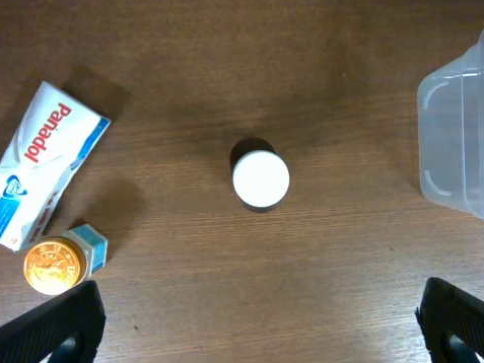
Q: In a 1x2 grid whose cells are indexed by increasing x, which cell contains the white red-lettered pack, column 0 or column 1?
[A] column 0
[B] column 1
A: [A] column 0
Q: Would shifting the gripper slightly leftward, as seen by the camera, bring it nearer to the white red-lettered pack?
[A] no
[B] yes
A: [B] yes
